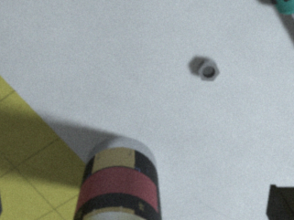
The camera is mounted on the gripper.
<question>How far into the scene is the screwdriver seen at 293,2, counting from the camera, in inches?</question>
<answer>about 8.5 inches</answer>
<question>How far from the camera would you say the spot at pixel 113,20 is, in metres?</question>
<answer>about 0.236 metres</answer>
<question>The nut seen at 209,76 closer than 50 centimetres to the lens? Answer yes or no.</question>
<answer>yes</answer>
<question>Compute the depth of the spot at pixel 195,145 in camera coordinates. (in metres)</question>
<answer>about 0.277 metres</answer>
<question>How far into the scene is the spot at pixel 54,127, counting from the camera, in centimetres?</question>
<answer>about 26.8 centimetres</answer>
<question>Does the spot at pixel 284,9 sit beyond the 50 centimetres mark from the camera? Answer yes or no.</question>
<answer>no</answer>
